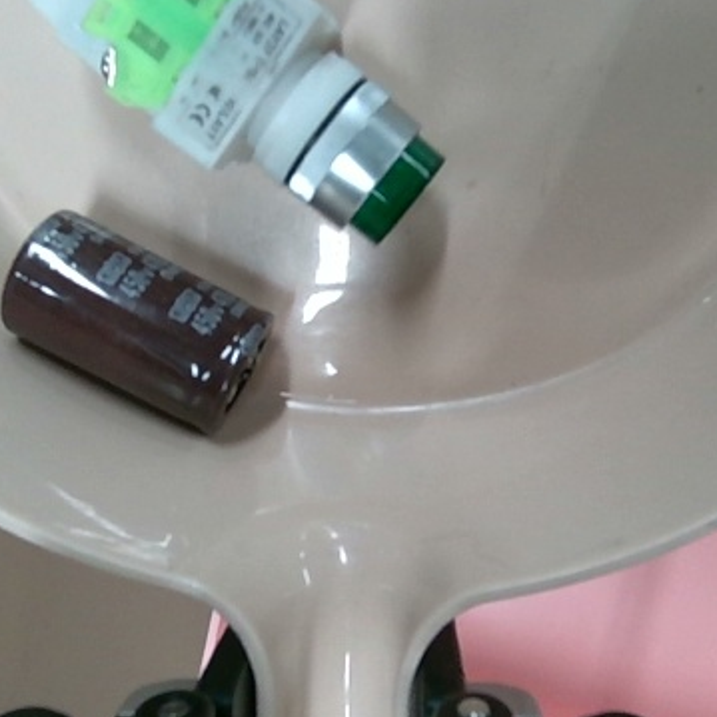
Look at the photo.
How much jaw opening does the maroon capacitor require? The maroon capacitor measures 31 mm across.
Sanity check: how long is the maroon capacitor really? In the real world, the longest dimension of the maroon capacitor is about 56 mm.
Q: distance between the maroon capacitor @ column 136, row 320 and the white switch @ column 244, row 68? The Euclidean distance from the maroon capacitor to the white switch measures 59 mm.
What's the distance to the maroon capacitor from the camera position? From where the picture was taken, the maroon capacitor is about 169 mm away.
